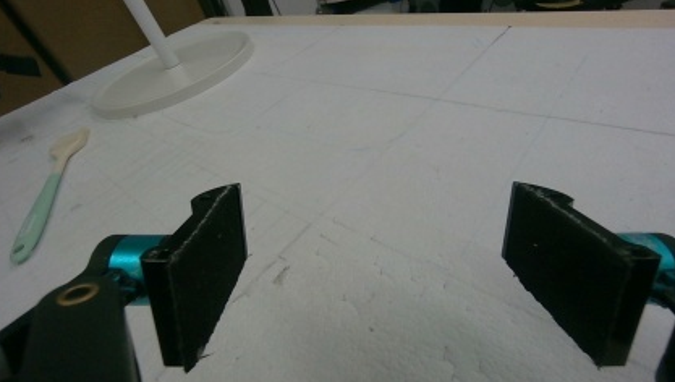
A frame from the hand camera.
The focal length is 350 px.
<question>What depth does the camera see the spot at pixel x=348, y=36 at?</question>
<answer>~39.5 centimeters</answer>
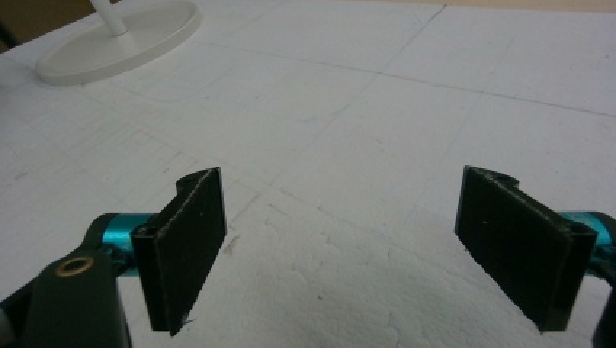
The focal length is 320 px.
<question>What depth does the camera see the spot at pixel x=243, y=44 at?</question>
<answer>~32.8 centimeters</answer>
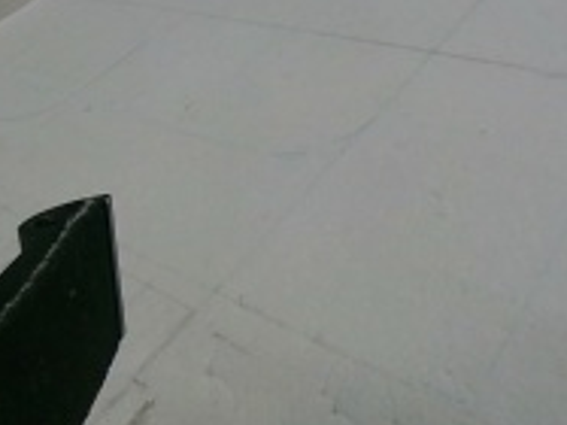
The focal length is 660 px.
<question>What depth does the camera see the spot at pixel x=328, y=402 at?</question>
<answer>~14.7 centimeters</answer>
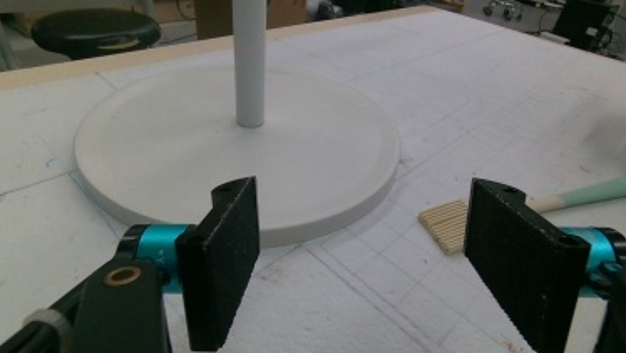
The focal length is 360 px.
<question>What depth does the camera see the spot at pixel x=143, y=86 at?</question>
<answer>~28.0 centimeters</answer>
